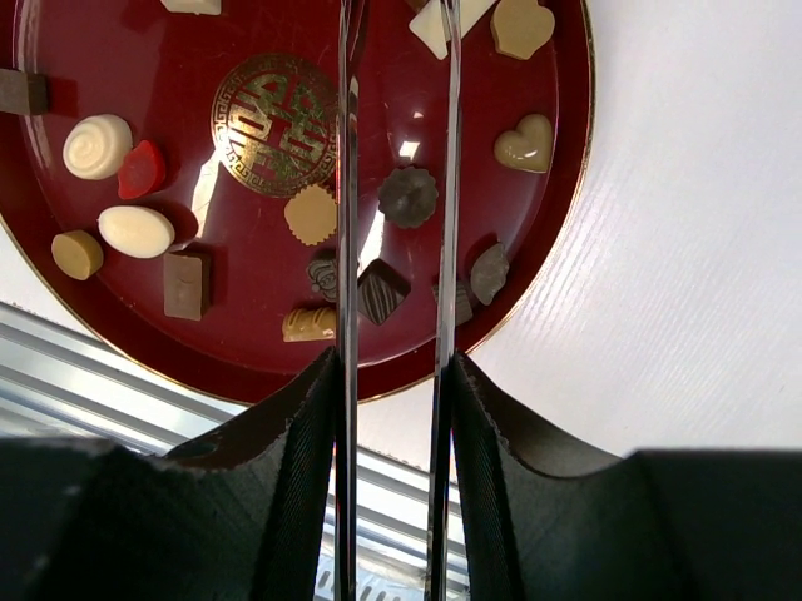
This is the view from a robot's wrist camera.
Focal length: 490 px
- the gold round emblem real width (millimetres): 64
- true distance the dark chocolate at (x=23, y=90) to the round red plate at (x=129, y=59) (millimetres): 52
